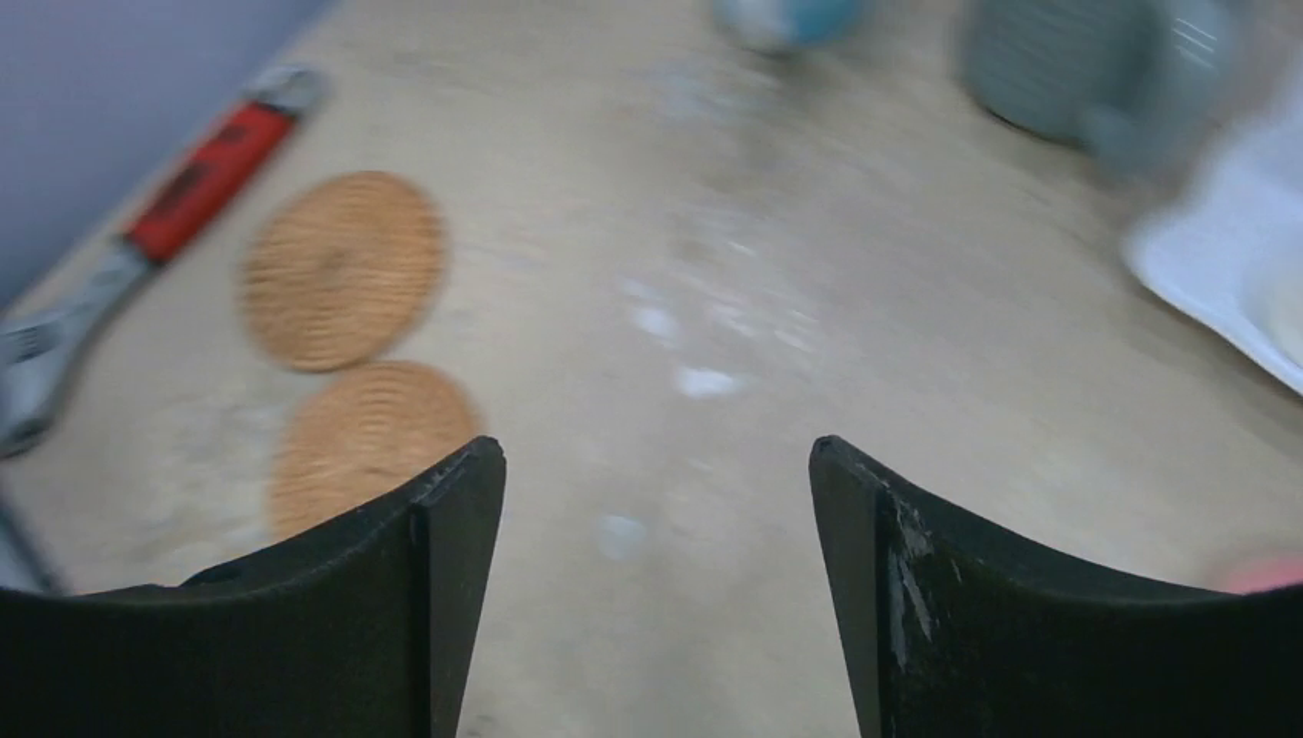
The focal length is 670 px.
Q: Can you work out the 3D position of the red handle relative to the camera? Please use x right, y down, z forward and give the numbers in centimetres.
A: (-23.8, -9.9, 34.0)
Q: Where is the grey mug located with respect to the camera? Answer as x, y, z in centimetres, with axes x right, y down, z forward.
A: (16.4, -11.6, 24.9)
